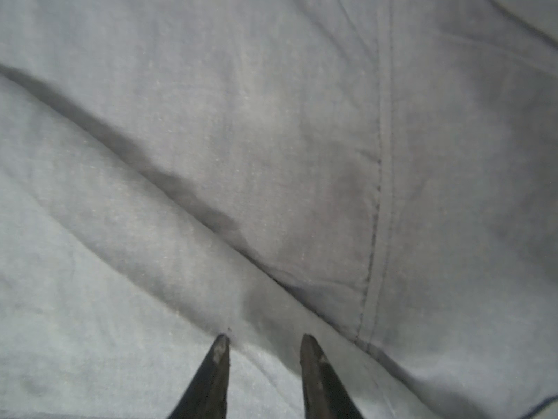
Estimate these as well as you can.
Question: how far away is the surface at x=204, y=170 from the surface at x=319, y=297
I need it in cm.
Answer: 8.5

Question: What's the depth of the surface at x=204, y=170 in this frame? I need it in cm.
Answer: 11.8

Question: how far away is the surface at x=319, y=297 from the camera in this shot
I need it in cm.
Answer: 12.4

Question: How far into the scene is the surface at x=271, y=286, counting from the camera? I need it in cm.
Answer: 11.1

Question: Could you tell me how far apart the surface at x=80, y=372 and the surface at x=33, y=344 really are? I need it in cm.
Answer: 2.9

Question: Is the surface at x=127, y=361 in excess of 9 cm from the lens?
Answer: Yes

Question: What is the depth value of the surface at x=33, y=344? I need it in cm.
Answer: 11.5

